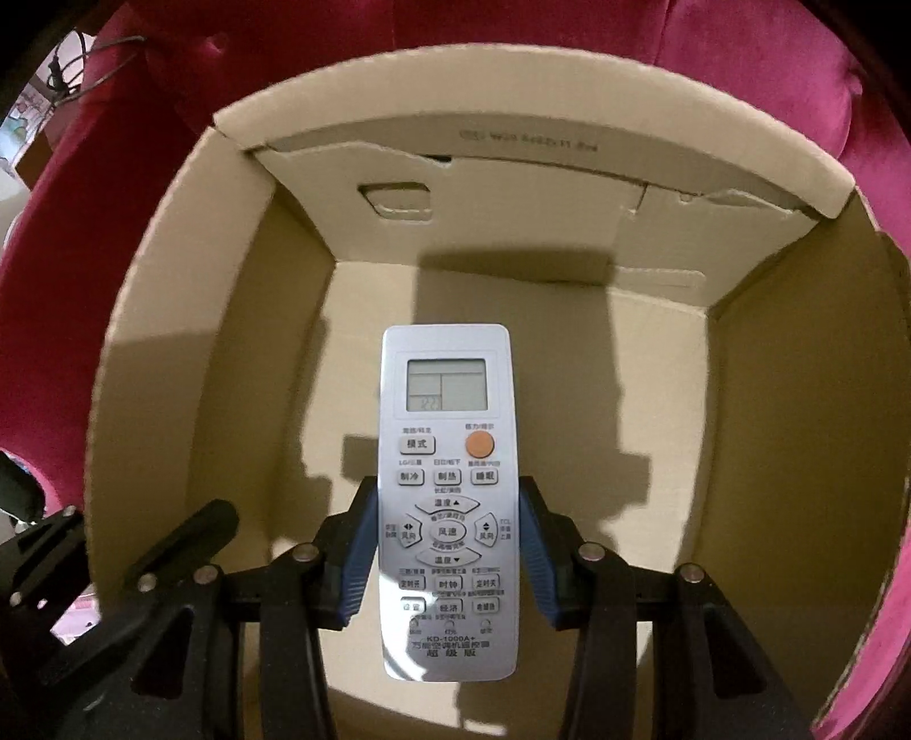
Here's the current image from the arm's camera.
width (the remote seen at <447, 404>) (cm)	4.5
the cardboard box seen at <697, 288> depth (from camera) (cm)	12.5
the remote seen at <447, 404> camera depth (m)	0.119
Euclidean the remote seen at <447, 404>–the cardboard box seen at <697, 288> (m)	0.124
